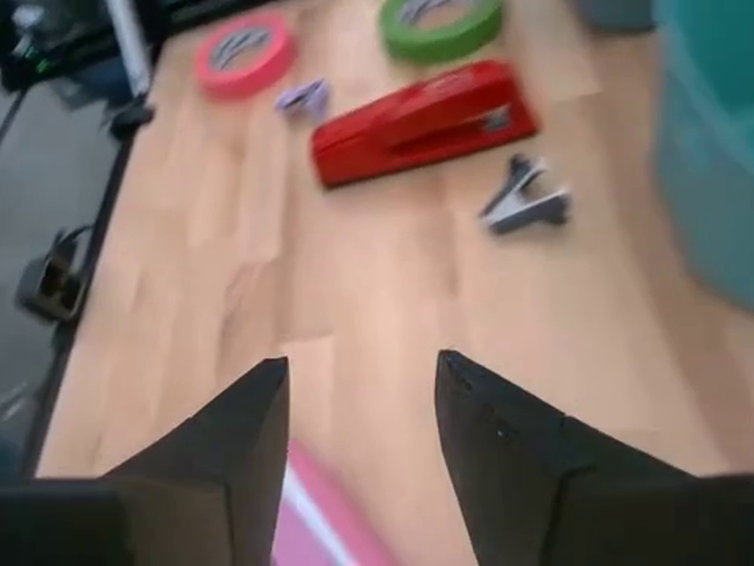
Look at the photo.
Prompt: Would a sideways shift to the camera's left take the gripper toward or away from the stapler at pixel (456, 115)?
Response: Away from.

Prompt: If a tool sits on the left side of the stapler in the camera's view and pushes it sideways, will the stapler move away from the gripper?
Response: Yes.

